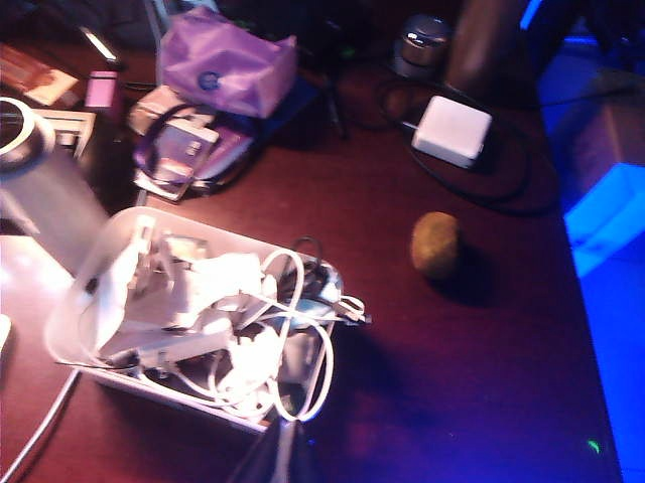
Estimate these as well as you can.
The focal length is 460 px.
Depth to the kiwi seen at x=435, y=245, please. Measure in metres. 0.467 metres.
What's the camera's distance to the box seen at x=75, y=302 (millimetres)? 398 millimetres.
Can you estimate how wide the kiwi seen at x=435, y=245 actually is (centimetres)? 5.1 centimetres.
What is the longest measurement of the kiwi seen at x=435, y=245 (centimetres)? 7.3 centimetres.
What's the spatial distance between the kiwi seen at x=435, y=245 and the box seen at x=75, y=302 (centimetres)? 33.9 centimetres.
